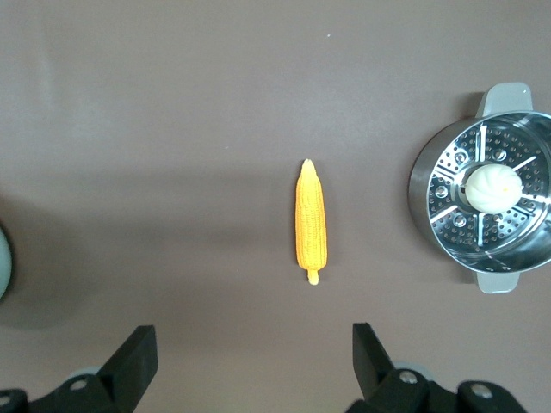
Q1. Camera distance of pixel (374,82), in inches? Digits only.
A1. 20.5

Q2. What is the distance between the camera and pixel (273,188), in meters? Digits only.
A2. 0.560

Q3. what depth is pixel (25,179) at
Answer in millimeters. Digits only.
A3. 574

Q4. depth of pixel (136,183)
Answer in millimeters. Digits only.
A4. 568

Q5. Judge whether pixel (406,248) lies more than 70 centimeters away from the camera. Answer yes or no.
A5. no

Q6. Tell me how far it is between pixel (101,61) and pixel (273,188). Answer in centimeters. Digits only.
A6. 34.5

